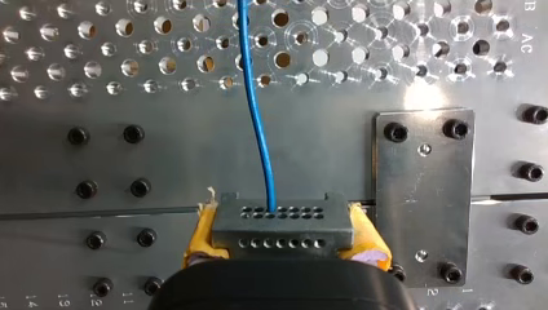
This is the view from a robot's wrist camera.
What's the bolted metal plate located at [421, 194]'s width? Reply in plain English.
It's about 0.052 m across.
I'm wondering how far the grey connector located at [281, 217] is from the bolted metal plate located at [421, 194]. Reply in plain English.
About 0.122 m, straight-line.
